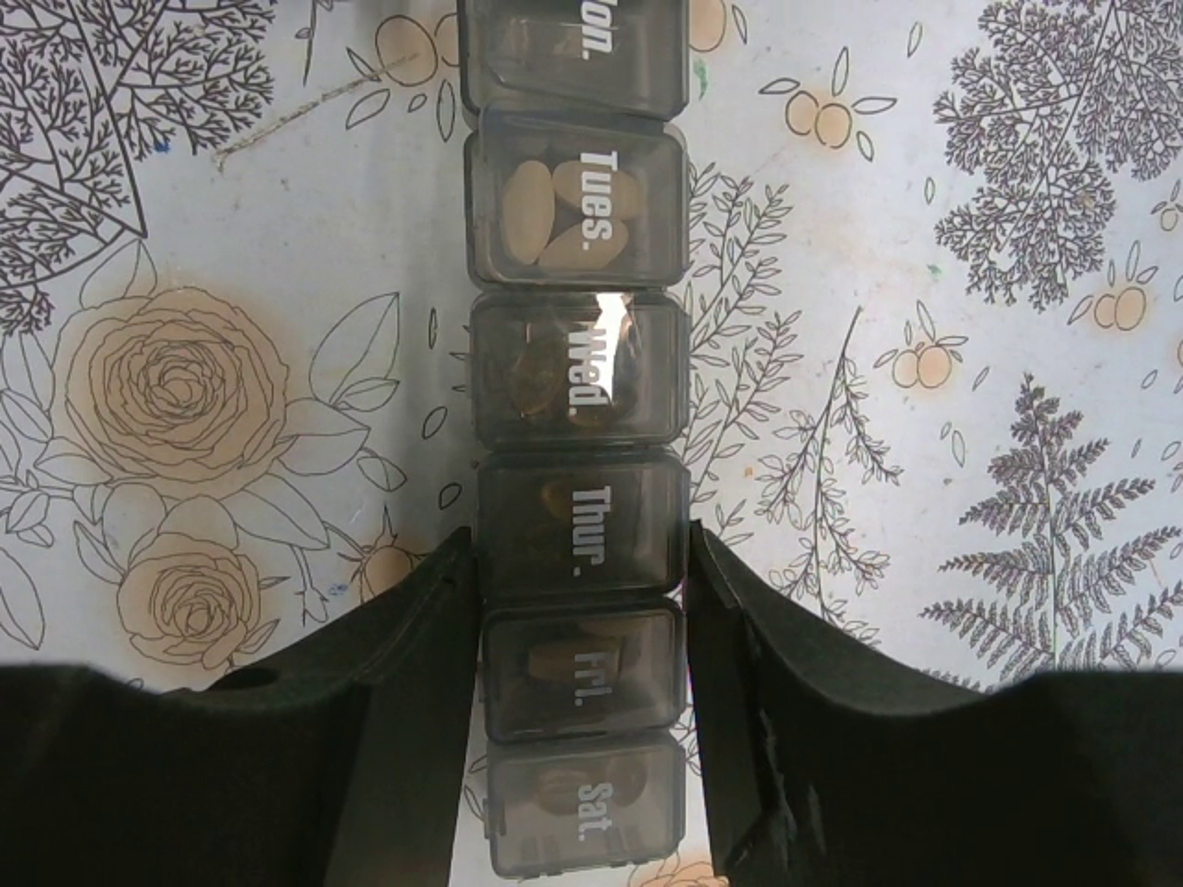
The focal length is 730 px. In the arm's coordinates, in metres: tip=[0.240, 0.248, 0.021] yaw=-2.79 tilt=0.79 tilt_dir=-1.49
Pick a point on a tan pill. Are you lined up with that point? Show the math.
Tan pill: at (527, 202)
Spot straight below the gripper: (585, 544)
Gap right in the picture ≈ -0.014 m
Gap up in the picture ≈ 0.063 m
Picture right, in the arm's axes = (cos(yaw), sin(yaw)) = (cos(-2.79), sin(-2.79)) = (-0.939, -0.344)
Picture up, in the arm's axes = (-sin(yaw), cos(yaw)) = (0.344, -0.939)
Move = gap right · picture right + gap up · picture up = -0.014 · (-0.939, -0.344) + 0.063 · (0.344, -0.939) = (0.035, -0.054) m
Goal = tip + move = (0.240, 0.248) + (0.035, -0.054) = (0.275, 0.194) m
Length of the move = √(0.035² + (-0.054)²) = 0.064 m
Lined up (within 0.02 m)? 0.064 ≥ 0.02, so no
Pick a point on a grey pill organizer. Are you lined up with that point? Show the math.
Grey pill organizer: at (573, 84)
Spot straight below the gripper: (585, 544)
Gap right in the picture ≈ -0.006 m
Gap up in the picture ≈ 0.082 m
Picture right, in the arm's axes = (cos(yaw), sin(yaw)) = (cos(-2.79), sin(-2.79)) = (-0.939, -0.344)
Picture up, in the arm's axes = (-sin(yaw), cos(yaw)) = (0.344, -0.939)
Move = gap right · picture right + gap up · picture up = -0.006 · (-0.939, -0.344) + 0.082 · (0.344, -0.939) = (0.034, -0.075) m
Goal = tip + move = (0.240, 0.248) + (0.034, -0.075) = (0.274, 0.173) m
Length of the move = √(0.034² + (-0.075)²) = 0.082 m
Lined up (within 0.02 m)? 0.082 ≥ 0.02, so no
